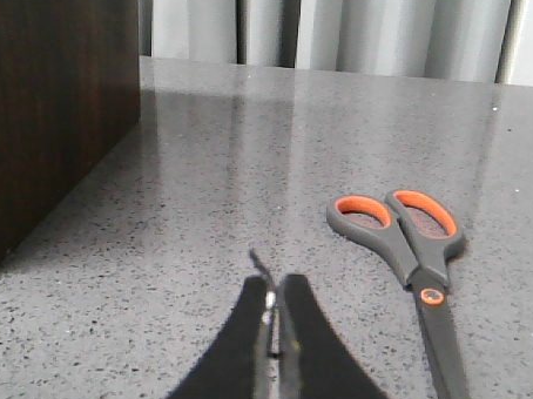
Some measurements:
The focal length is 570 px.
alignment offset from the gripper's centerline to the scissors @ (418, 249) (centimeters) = right 7.8 and down 8.6
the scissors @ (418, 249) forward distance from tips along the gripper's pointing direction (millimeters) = 178
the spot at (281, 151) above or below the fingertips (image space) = above
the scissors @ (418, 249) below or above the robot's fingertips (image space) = above
